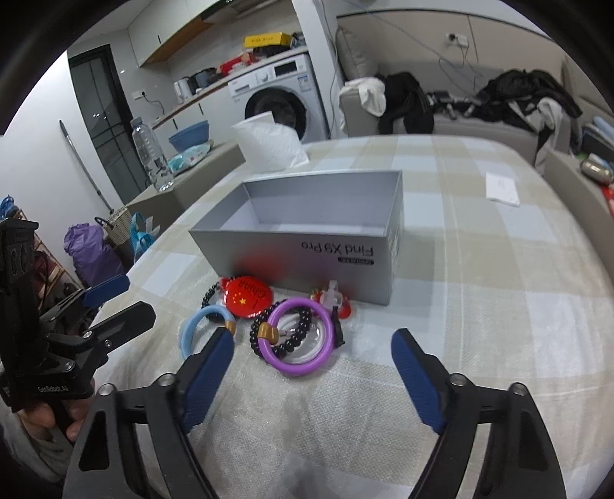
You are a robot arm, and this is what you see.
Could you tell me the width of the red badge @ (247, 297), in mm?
About 43mm.
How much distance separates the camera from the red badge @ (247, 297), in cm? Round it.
About 19cm.
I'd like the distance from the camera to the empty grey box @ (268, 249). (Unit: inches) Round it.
About 7in.
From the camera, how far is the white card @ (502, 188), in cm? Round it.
About 24cm.
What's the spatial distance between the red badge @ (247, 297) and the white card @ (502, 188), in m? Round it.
About 0.35m.
